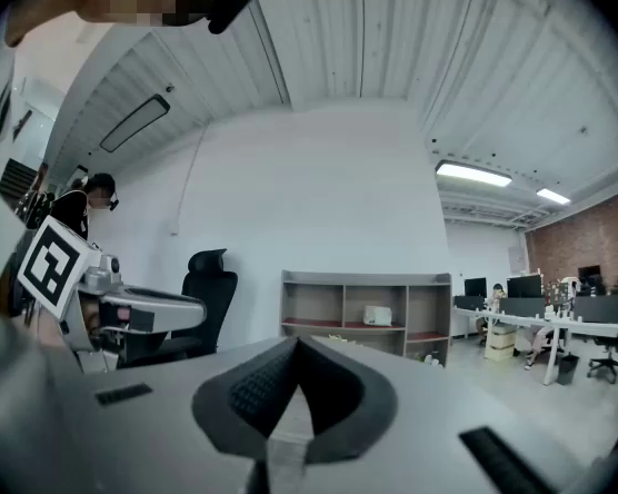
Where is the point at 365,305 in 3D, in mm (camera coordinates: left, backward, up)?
(-281, -791, -287)

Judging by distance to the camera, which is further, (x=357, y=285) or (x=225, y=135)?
(x=225, y=135)

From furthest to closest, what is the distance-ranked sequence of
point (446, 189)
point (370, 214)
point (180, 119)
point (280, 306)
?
point (446, 189)
point (180, 119)
point (370, 214)
point (280, 306)

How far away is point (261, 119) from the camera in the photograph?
1.123m

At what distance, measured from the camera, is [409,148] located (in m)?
0.935

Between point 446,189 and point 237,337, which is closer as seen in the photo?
point 237,337

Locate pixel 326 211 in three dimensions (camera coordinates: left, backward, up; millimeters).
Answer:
(-94, -903, 190)

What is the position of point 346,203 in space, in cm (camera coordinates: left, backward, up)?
(-20.5, -90.2, 24.0)

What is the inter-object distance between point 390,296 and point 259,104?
1.734 m

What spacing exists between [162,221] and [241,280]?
2.908ft

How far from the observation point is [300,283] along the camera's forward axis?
80.2cm

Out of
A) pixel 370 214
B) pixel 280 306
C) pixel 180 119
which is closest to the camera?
pixel 280 306

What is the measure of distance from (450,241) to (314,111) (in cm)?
270.5

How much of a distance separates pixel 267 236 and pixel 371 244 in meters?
0.560

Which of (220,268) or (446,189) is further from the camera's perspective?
(446,189)

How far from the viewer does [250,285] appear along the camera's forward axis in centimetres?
86.8

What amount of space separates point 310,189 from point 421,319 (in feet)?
3.027

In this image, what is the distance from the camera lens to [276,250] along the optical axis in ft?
2.919

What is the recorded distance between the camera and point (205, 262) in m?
0.852

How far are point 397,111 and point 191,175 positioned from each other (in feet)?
5.454

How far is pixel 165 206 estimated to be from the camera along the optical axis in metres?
1.077

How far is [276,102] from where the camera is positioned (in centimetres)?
117.2

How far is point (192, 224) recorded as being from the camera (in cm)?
100.0
